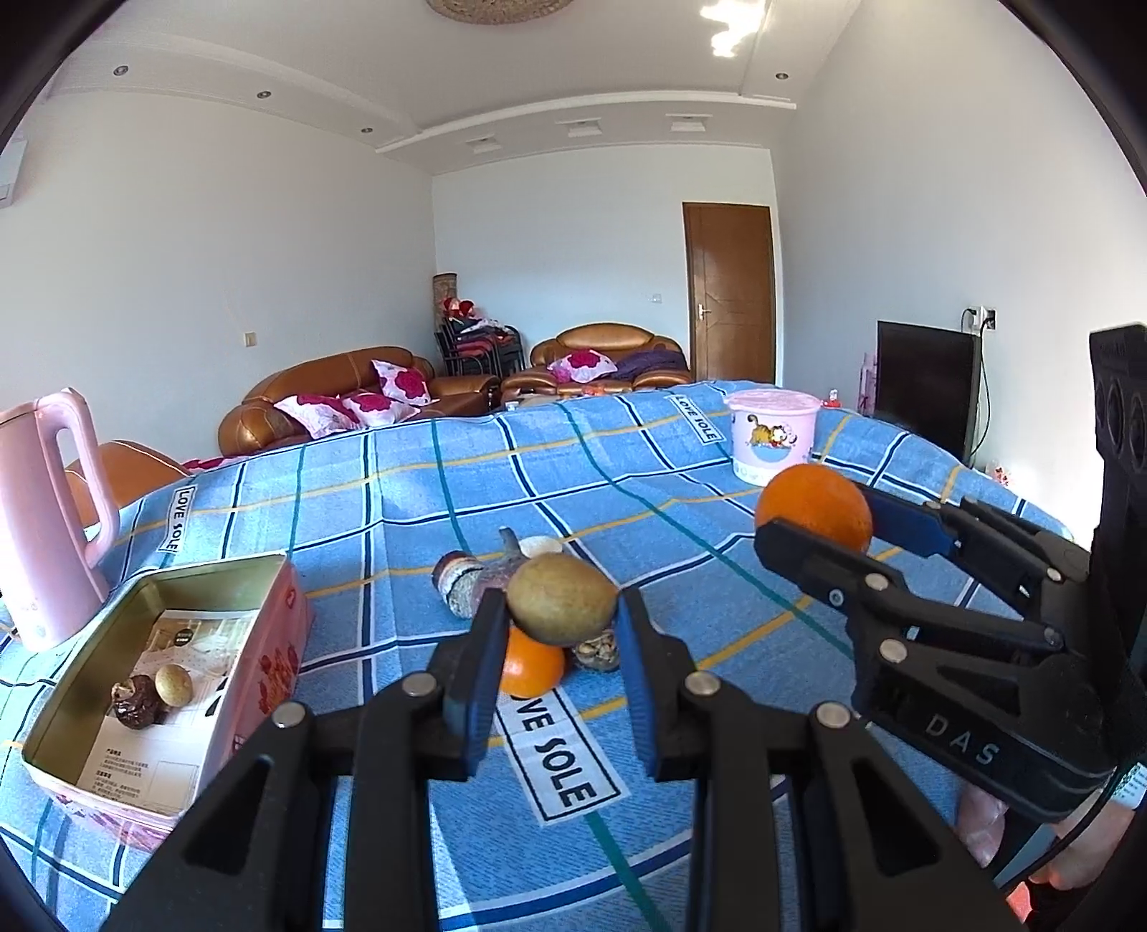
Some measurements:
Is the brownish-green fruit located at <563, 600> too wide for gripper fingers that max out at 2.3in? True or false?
False.
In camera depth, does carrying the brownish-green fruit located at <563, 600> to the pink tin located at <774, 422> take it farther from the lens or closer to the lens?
Farther.
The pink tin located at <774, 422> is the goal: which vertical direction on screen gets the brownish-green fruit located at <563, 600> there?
Up.
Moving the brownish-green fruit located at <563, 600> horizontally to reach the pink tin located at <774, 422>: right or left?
Right.
